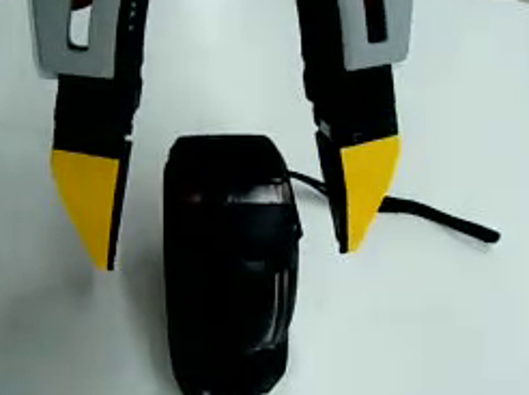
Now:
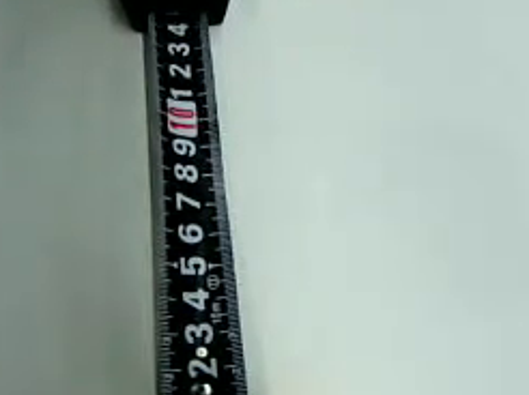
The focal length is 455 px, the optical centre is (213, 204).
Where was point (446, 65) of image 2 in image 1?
out of view
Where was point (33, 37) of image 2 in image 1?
[86, 384]
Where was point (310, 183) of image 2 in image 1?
out of view
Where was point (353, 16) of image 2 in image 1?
[390, 366]
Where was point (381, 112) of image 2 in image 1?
out of view
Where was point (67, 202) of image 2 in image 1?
out of view
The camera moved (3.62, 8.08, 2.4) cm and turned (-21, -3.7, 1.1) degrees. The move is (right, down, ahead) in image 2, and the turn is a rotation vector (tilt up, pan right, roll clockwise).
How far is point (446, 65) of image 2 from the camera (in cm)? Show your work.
In image 1: out of view, so can't triangulate
Depth by eye ≈ 16.4 cm
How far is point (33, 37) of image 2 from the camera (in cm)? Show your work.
In image 1: (86, 384)
Lens distortion: too large to triangulate
Depth by eye ≈ 17.6 cm
